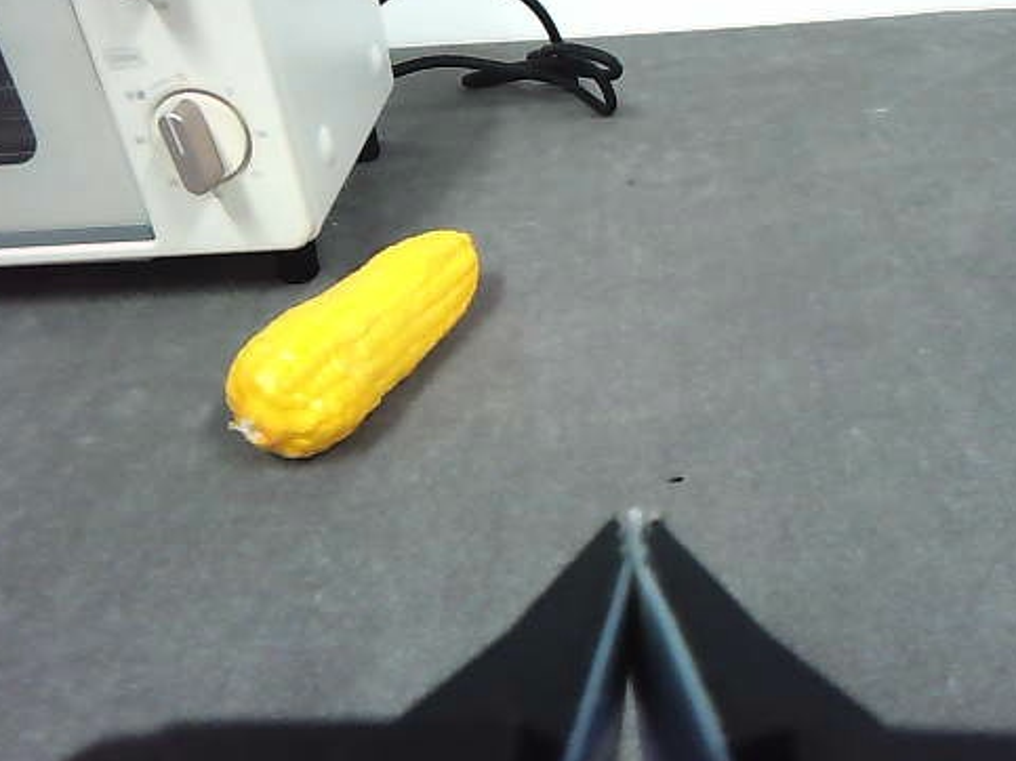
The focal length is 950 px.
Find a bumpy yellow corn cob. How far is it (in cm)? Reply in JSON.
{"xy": [354, 339], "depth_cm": 32.8}
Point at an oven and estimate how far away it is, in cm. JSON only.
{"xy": [163, 45], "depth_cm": 35.0}
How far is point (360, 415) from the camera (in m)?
0.329
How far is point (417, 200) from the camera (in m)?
0.504
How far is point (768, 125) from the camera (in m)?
0.579
